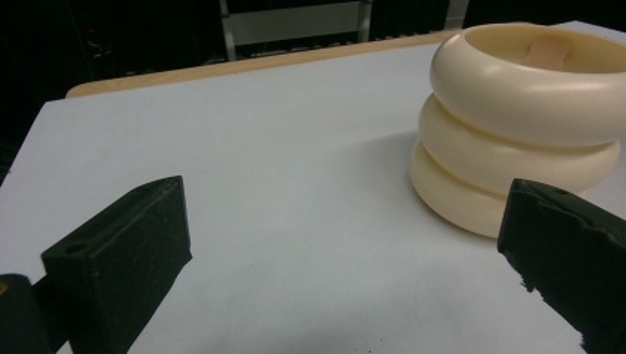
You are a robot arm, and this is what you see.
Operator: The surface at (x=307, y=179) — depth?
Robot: Approx. 0.236m
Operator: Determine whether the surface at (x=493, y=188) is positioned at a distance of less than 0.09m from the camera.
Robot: No
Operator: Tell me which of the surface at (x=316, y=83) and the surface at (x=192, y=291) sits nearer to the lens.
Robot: The surface at (x=192, y=291)
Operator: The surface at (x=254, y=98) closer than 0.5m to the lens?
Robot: Yes
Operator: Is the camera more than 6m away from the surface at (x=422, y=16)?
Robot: No
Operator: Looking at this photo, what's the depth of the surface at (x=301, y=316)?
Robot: Approx. 0.157m
